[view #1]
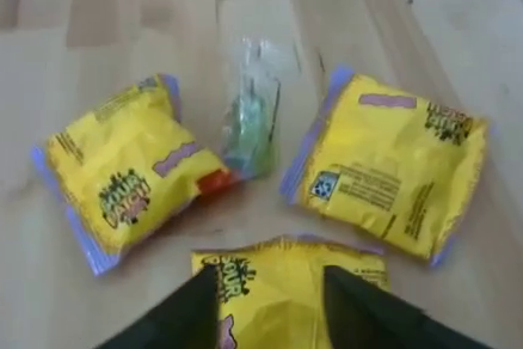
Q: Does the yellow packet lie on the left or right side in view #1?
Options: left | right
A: right
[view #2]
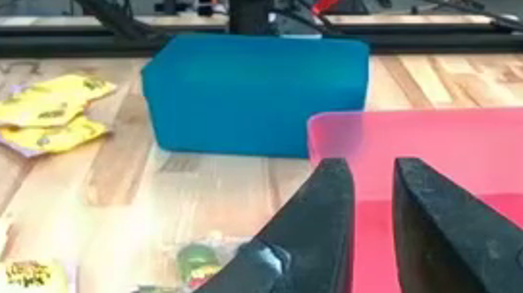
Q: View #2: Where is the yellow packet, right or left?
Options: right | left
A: left
